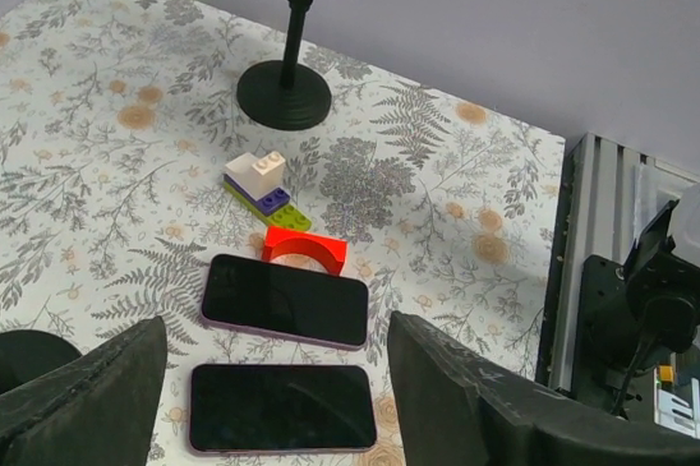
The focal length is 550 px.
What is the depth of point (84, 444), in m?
0.090
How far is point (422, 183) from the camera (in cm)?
60.9
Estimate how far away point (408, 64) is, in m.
0.735
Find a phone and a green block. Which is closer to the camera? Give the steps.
Phone: pixel (275, 299), depth ≈ 48.6 cm
Green block: pixel (286, 218), depth ≈ 53.8 cm
Compare the depths: 48.6 < 53.8
Closer to the camera: phone
